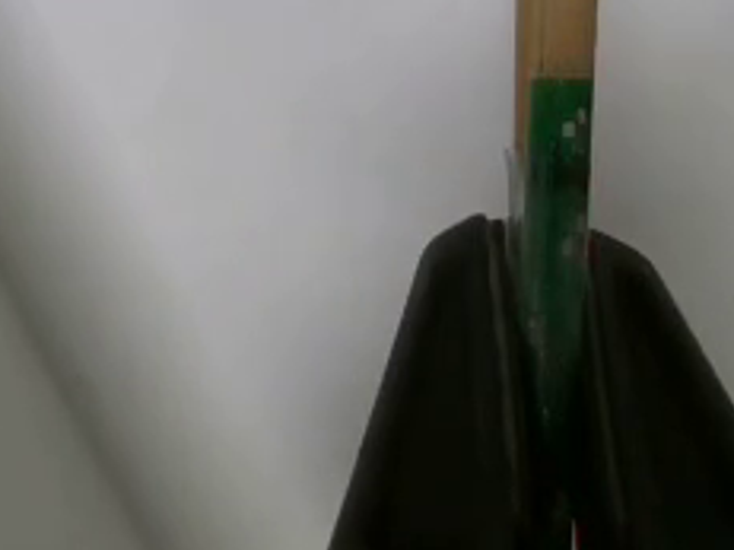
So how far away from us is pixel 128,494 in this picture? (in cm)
Roughly 23.8 centimeters from the viewpoint.
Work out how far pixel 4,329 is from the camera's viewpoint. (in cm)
22.2 centimeters, roughly.
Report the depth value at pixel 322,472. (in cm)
That's 23.4 centimeters.
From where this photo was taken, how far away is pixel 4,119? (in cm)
22.5 centimeters or so.
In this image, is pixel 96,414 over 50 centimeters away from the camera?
no
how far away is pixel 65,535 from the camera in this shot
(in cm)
The camera is 20.7 centimeters from pixel 65,535.
